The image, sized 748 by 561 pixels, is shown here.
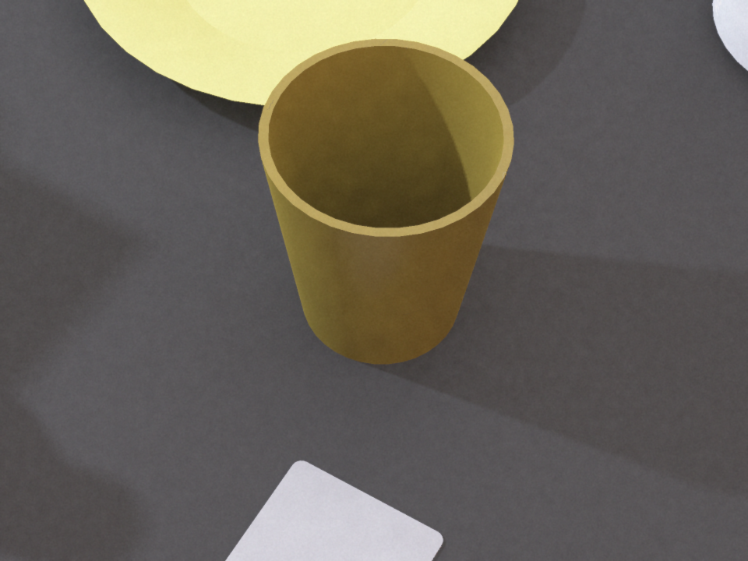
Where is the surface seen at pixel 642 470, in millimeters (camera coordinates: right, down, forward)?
(85, 60, 550)

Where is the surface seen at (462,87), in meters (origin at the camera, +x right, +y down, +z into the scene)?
(0.027, -0.059, 0.534)

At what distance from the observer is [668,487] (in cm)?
54.6

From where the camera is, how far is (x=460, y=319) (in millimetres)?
581

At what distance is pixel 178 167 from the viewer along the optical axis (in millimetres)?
616

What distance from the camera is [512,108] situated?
0.63 meters

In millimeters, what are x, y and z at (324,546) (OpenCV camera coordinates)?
(-15, 82, 532)

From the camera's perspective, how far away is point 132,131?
626 mm

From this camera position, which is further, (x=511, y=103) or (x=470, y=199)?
(x=511, y=103)

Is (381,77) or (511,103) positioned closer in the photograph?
(381,77)

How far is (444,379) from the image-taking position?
1.863 feet

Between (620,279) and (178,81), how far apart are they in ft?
0.56

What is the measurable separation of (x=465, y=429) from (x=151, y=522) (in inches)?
4.09

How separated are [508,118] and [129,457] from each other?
0.16 m

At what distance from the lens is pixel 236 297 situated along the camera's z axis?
0.58 metres

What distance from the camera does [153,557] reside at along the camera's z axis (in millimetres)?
530

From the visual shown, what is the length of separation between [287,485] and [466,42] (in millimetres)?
184

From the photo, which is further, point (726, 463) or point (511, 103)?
point (511, 103)

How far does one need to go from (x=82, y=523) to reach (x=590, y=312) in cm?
18.2

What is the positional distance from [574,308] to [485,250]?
0.124 ft

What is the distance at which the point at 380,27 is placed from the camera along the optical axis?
0.65 m
